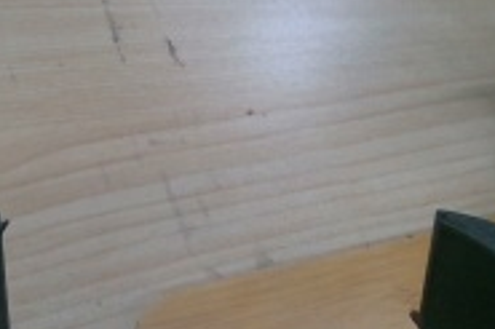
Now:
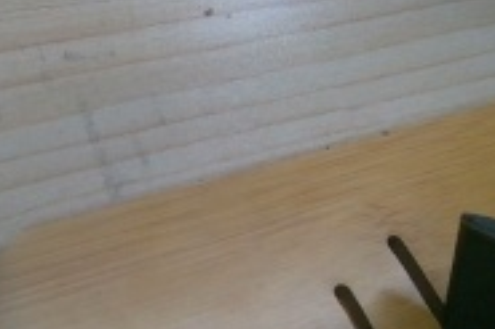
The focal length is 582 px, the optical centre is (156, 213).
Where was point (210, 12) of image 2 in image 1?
[251, 112]
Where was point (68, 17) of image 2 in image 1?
[151, 115]
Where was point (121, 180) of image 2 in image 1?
[191, 226]
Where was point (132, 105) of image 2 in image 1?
[197, 176]
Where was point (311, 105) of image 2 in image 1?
[323, 178]
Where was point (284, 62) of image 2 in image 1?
[304, 148]
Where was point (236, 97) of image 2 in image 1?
[270, 172]
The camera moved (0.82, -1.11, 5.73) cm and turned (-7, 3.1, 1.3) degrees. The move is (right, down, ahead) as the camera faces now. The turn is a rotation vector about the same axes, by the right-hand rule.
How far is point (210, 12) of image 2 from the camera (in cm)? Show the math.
Same point in image 1: (251, 112)
Lens distortion: small
Corrected for the turn = (251, 112) rotated by (7, -3.1, -1.3) degrees = (218, 36)
Shift in y = 36 - 12 = 24 px
Pixels from centre = 36 - 213 = -177 px
Depth = (focal length · move down - pixels from centre · move ahead) / shift = (582 · (-1.11) - (-177) · 5.73) / 24 = (-646.02 - (-1014.21)) / 24 = 368.19 / 24 = 15.3 cm
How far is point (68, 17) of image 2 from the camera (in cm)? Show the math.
Same point in image 1: (151, 115)
Lens distortion: small
Corrected for the turn = (151, 115) rotated by (7, -3.1, -1.3) degrees = (116, 40)
Shift in x = 116 - 68 = 48 px
Pixels from centre = 116 - 156 = -40 px
Depth = (focal length · move right - pixels from centre · move ahead) / shift = (582 · 0.82 - (-40) · 5.73) / 48 = (477.24 - (-229.2)) / 48 = 706.44 / 48 = 14.7 cm
